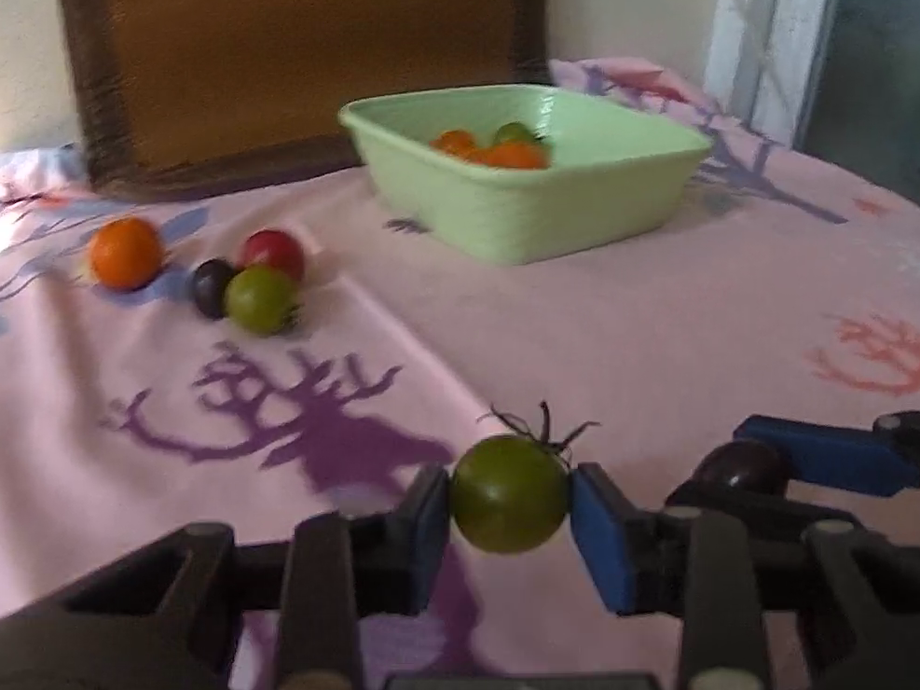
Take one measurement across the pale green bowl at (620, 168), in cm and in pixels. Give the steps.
Physical size ≈ 17.6 cm
Edge pixels: (372, 174), (691, 174)
Size in the image = 691 − 372 = 319 px
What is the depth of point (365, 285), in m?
0.305
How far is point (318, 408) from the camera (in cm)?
23.3
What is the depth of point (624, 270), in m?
0.343
